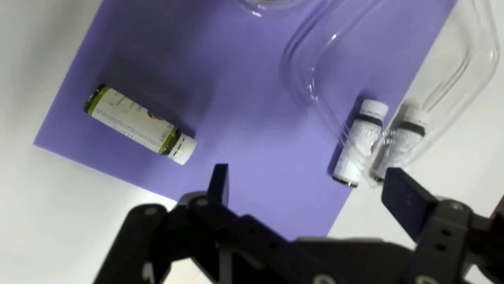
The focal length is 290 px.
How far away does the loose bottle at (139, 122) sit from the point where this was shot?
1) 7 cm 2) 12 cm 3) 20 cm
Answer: 3
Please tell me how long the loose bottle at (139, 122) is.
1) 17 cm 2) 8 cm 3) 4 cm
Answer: 2
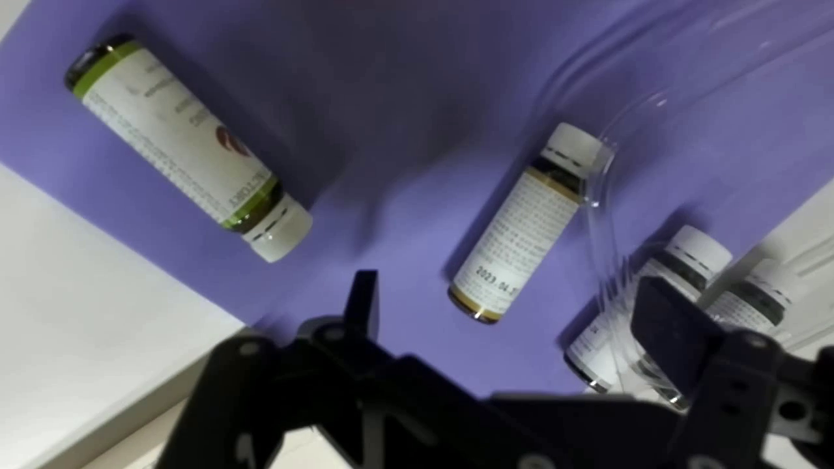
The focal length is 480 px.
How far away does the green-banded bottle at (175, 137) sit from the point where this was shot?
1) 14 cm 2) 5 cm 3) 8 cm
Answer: 1
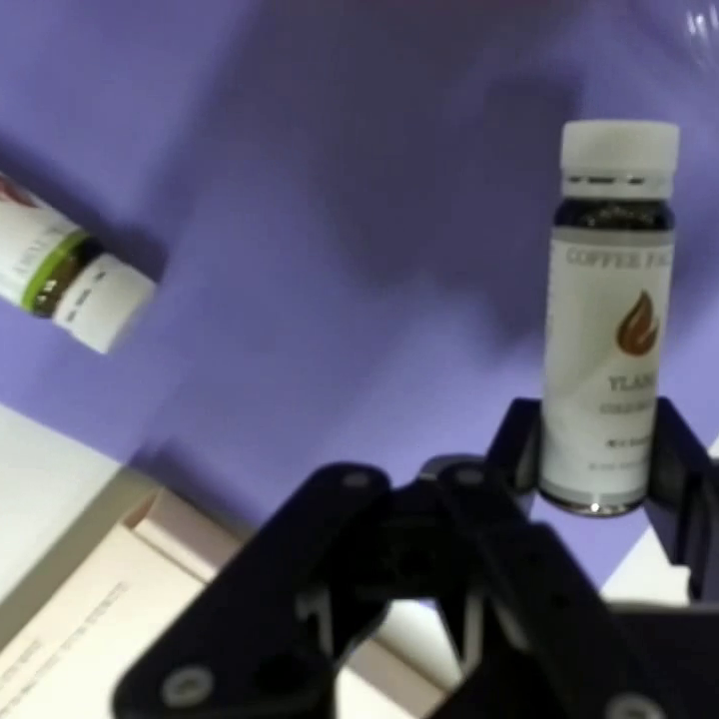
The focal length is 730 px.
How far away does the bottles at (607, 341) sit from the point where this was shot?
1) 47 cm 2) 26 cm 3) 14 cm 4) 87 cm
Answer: 3
